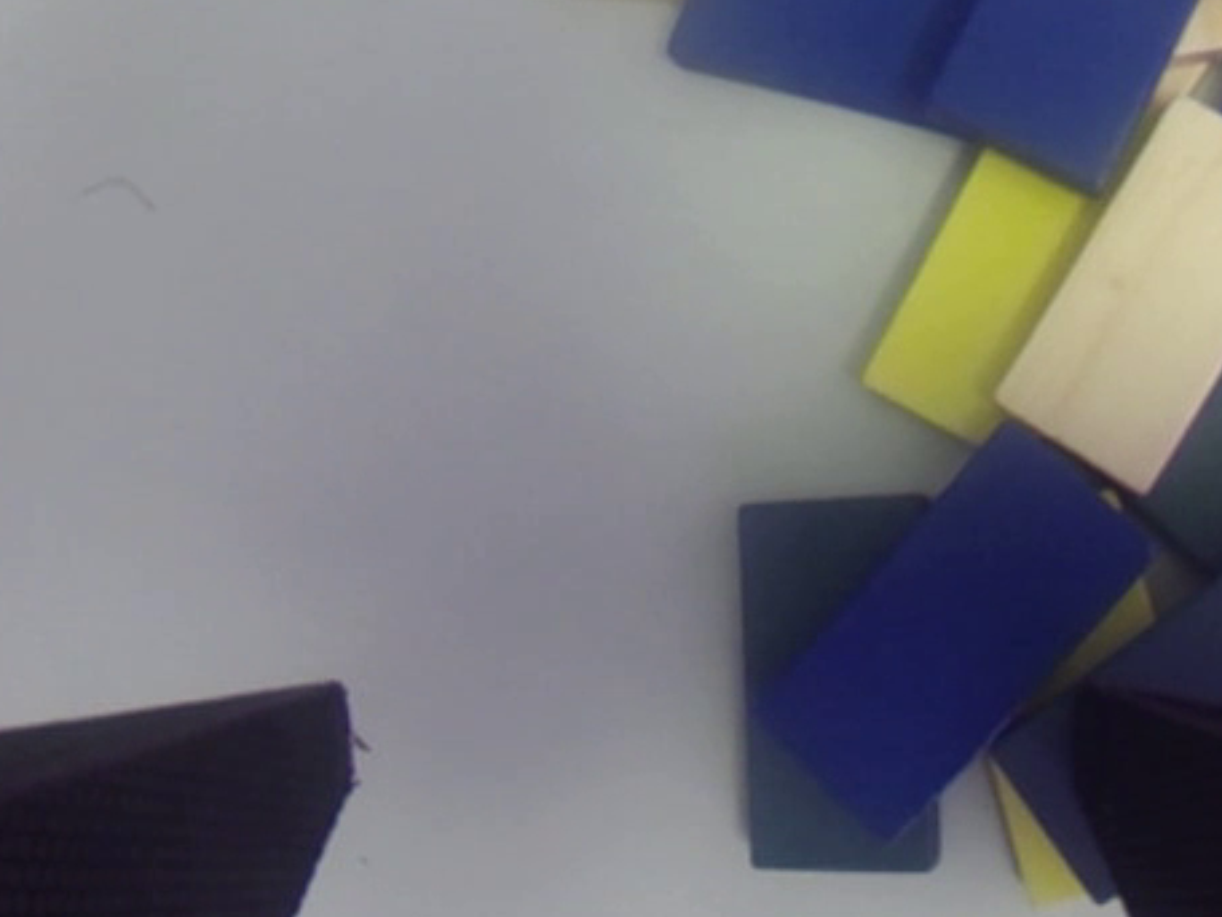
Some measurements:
How about the blue brick, does it exceed 10 mm across? Format: JSON Answer: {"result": true}
What is the depth value of the blue brick? Measure in mm. Format: JSON Answer: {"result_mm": 124}
What is the longest measurement of the blue brick? Measure in mm. Format: JSON Answer: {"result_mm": 43}
